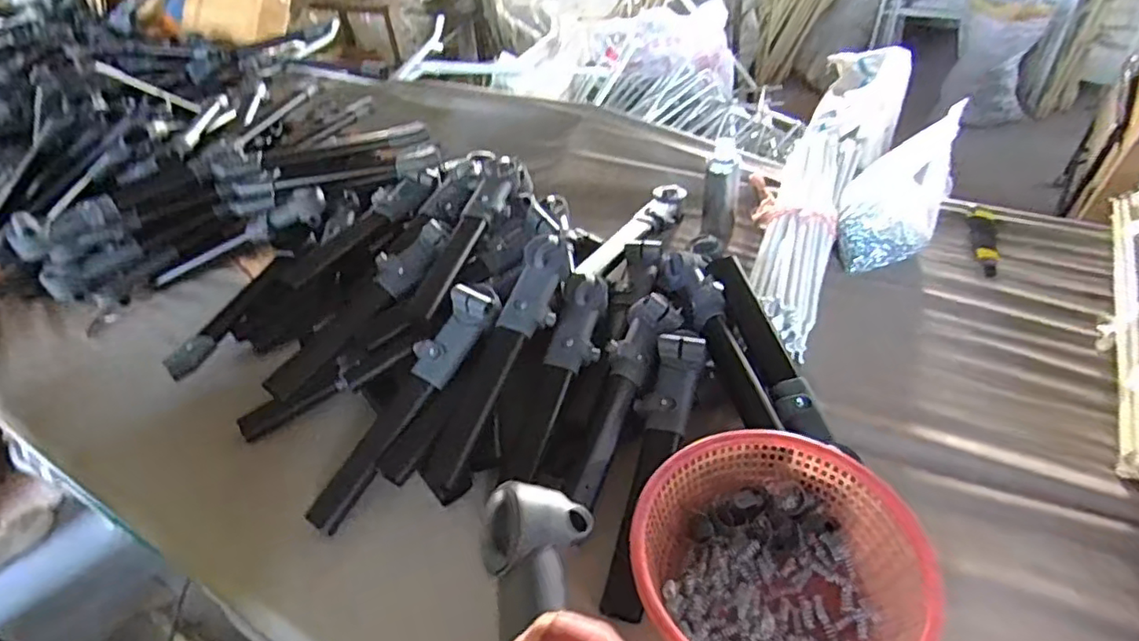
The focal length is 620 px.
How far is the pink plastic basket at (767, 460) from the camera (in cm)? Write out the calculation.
Opposite edges: (629, 549), (933, 549)
Physical size parallel to the image plane ~ 33.2 cm
Apparent size = 933 - 629 = 304 px
Distance = focal length * physical size / apparent size = 620 * 33.2 / 304 = 67.7 cm
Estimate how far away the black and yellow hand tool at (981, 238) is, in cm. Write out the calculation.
Opposite edges: (978, 207), (991, 278)
Physical size parallel to the image plane ~ 13.1 cm
Apparent size = sqrt((991 - 978)**2 + (278 - 207)**2) = 72 px
Distance = focal length * physical size / apparent size = 620 * 13.1 / 72 = 112.8 cm
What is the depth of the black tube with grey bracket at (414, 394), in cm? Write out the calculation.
Opposite edges: (485, 286), (321, 530)
Physical size parallel to the image plane ~ 40.8 cm
Apparent size = sqrt((485 - 321)**2 + (530 - 286)**2) = 294 px
Distance = focal length * physical size / apparent size = 620 * 40.8 / 294 = 86.0 cm
